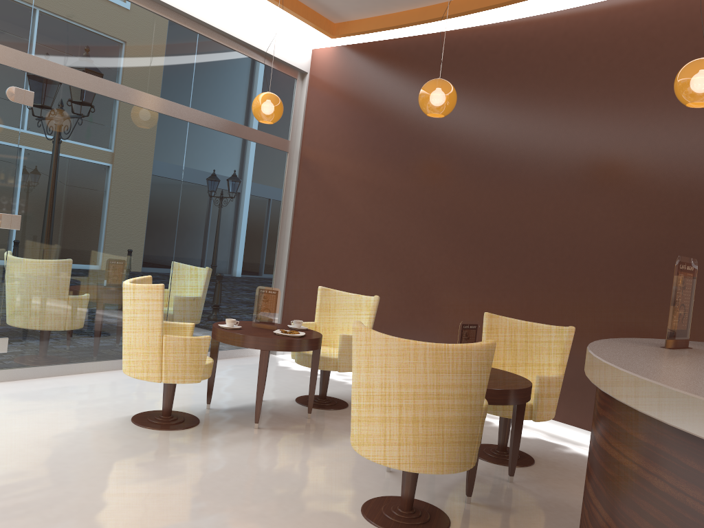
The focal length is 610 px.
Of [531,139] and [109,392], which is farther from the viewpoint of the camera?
[531,139]

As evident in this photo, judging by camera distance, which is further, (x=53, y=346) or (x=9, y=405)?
(x=53, y=346)

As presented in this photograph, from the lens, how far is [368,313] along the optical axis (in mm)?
5515

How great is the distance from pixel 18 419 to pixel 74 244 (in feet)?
5.76

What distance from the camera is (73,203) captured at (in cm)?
529

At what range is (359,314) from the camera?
18.6 feet

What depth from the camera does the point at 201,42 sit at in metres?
6.23

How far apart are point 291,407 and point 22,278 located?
2.46 meters

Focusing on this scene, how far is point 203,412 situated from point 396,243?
2.87 meters

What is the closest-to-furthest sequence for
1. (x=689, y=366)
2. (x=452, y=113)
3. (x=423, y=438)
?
(x=689, y=366), (x=423, y=438), (x=452, y=113)

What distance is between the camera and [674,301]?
2703mm

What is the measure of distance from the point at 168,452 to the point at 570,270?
3.62 m

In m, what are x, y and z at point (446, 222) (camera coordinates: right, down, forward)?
(0.97, -0.43, 6.28)

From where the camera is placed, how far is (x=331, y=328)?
576cm

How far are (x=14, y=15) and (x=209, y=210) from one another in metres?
2.50

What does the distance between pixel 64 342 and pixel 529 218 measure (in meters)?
4.34

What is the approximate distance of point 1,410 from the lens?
424 cm

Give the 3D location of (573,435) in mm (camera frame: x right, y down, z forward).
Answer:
(1936, 1498, 5323)

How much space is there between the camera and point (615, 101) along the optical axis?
17.0 feet

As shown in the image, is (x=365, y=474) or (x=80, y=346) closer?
(x=365, y=474)

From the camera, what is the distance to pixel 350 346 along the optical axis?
16.9ft

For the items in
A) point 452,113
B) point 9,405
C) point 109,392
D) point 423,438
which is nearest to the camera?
point 423,438

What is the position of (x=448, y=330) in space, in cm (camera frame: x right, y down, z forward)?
(98, 67, 619)
